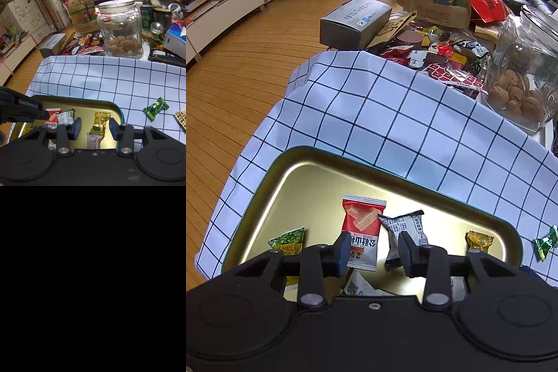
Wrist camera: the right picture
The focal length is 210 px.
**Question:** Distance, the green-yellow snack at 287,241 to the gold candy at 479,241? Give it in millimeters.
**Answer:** Roughly 208 mm.

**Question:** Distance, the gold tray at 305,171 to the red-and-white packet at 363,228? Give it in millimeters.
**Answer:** Roughly 104 mm.

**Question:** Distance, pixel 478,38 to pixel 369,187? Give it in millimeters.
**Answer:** Roughly 393 mm.

